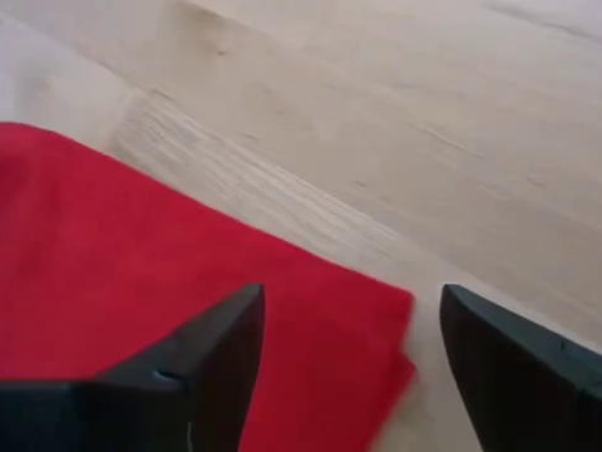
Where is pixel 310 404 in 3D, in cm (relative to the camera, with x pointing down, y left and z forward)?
(5.3, -0.3, 12.0)

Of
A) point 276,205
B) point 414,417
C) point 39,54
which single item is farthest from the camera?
point 39,54

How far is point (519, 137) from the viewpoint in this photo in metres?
0.13

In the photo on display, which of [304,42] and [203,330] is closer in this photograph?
[203,330]

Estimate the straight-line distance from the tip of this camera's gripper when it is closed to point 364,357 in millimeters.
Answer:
24

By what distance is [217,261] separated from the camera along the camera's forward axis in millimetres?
142

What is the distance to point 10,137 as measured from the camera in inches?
7.09

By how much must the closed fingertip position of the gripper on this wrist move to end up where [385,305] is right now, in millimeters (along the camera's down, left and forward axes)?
(5, -11, 15)

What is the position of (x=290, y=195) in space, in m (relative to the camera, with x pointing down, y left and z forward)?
(-0.011, 0.004, 0.145)

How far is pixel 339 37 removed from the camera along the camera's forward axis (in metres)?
0.17

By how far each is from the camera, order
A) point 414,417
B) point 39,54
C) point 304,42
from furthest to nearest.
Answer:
point 39,54 > point 304,42 > point 414,417

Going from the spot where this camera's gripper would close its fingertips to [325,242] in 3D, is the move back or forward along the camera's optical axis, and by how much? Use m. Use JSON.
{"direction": "forward", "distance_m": 0.028}

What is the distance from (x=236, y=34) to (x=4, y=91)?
0.12 meters

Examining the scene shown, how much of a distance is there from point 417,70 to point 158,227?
11.2 cm

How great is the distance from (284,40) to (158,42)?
6.0cm

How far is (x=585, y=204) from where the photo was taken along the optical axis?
0.12 metres

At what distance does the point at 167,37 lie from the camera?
187 millimetres

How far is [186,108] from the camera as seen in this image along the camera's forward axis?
170mm

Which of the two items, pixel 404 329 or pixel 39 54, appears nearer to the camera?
pixel 404 329

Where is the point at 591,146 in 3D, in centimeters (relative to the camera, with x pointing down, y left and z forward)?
(-2.6, -9.4, 12.6)

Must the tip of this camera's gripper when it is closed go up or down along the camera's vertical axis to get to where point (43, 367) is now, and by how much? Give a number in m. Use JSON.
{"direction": "down", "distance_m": 0.029}

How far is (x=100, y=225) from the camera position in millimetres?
158

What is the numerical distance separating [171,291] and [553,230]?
0.413 ft

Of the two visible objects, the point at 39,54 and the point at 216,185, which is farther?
the point at 39,54

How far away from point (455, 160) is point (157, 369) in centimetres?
11.3

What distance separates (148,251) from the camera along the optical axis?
0.15 metres

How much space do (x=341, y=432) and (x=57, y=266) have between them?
11.9cm
